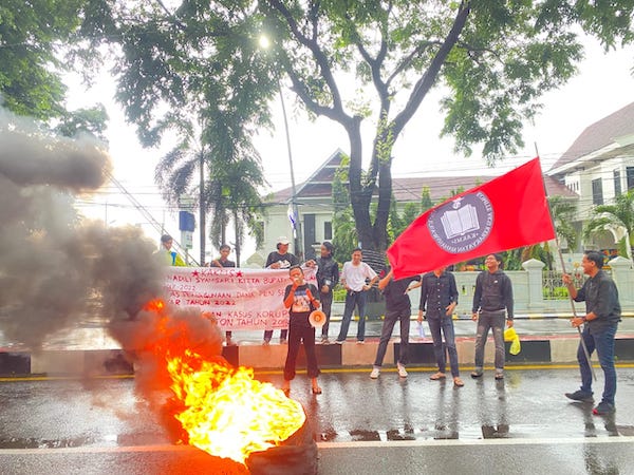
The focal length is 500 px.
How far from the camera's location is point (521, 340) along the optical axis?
26.2 ft

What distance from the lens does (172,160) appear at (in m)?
22.9

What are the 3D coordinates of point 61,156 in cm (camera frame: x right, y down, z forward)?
(-215, -68, 424)

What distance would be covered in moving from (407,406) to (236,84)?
985 cm

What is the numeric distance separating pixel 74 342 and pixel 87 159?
209 cm

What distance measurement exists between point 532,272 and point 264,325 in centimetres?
1176

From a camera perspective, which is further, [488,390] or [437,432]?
[488,390]

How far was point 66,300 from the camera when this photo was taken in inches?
163

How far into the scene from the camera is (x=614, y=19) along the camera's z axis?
9.00 meters

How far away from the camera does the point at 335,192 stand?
116 feet

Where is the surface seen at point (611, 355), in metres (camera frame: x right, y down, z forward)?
(3.14, 1.26, 5.38)

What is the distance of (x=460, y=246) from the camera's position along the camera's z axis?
6086mm

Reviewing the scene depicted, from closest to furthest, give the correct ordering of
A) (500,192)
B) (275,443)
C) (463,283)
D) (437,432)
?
1. (275,443)
2. (437,432)
3. (500,192)
4. (463,283)

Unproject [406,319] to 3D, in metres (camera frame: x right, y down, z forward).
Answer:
(1.24, 1.14, 7.00)

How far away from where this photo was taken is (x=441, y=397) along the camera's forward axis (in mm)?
5836

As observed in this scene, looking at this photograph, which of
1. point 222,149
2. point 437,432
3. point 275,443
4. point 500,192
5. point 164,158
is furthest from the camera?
point 164,158

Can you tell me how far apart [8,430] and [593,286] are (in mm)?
6156

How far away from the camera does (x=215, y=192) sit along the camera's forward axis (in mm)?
22984

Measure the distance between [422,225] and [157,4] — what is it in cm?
1121

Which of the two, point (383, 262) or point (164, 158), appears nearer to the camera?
point (383, 262)

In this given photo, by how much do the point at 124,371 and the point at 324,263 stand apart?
3.58m

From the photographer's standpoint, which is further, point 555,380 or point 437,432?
point 555,380

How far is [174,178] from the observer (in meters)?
22.8
